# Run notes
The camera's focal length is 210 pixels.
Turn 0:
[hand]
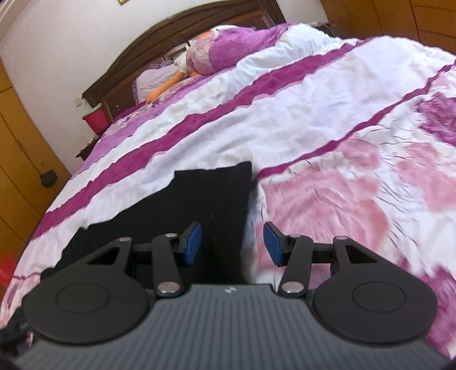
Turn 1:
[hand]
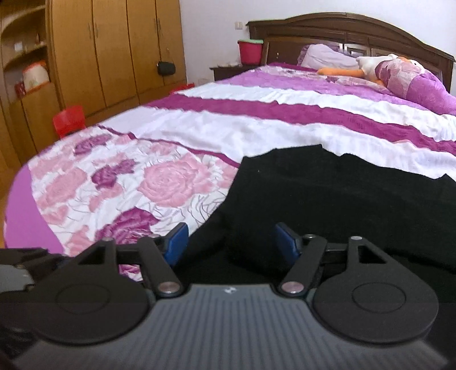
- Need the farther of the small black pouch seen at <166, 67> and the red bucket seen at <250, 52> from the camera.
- The small black pouch.
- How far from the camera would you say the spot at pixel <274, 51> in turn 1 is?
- 1717 mm.
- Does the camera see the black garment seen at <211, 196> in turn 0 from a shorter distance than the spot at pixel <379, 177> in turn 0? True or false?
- False.
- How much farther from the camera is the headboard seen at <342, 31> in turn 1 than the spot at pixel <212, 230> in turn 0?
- 1186 mm.
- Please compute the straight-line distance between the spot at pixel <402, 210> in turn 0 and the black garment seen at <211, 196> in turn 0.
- 187 mm.
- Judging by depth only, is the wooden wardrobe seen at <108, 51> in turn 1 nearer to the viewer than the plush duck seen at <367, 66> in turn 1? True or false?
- False.
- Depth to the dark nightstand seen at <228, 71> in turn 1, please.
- 1804 mm.
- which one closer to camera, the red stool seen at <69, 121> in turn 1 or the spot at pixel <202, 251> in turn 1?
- The spot at pixel <202, 251> in turn 1.
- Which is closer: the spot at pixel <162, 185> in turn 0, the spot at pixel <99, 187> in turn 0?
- The spot at pixel <162, 185> in turn 0.
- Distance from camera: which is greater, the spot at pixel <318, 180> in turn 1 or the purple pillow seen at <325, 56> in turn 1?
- The purple pillow seen at <325, 56> in turn 1.
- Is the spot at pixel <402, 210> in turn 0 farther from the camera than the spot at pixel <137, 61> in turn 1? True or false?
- False.
